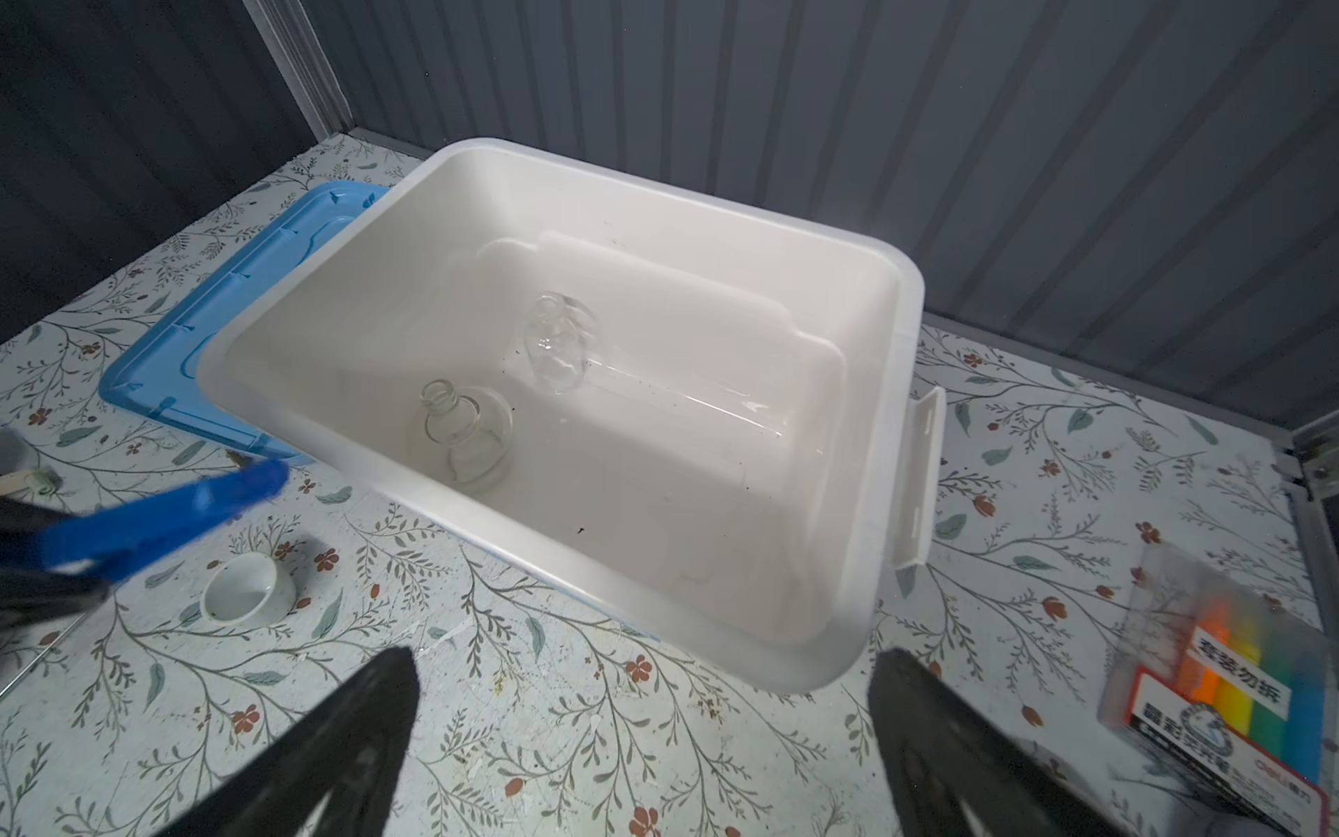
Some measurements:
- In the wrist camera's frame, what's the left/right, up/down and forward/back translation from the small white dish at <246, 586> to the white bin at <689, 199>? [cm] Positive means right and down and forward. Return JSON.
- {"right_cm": 30.4, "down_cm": -24.0, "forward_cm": -2.8}
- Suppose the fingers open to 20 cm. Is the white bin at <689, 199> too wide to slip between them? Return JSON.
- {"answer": true}
